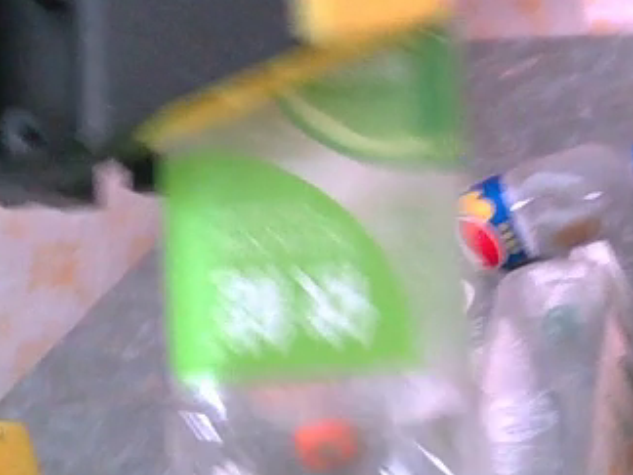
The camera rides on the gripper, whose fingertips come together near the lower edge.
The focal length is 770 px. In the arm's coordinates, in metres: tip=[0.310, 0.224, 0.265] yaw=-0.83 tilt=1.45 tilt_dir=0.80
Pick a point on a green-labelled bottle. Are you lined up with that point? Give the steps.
Green-labelled bottle: at (292, 296)
Spot straight below the gripper: below the image
Gap right in the image ≈ -0.023 m
Gap up in the image ≈ 0.039 m
Image right, in the arm's axes = (cos(yaw), sin(yaw)) = (cos(-0.83), sin(-0.83)) = (0.675, -0.738)
Image up, in the arm's axes = (-sin(yaw), cos(yaw)) = (0.738, 0.675)
Move = gap right * image right + gap up * image up = -0.023 * (0.675, -0.738) + 0.039 * (0.738, 0.675) = (0.013, 0.043) m
Target = tip + move = (0.310, 0.224) + (0.013, 0.043) = (0.323, 0.267) m
Distance to move = sqrt(0.013^2 + 0.043^2) = 0.045 m
Lined up (within 0.02 m)? 0.045 >= 0.02, so no
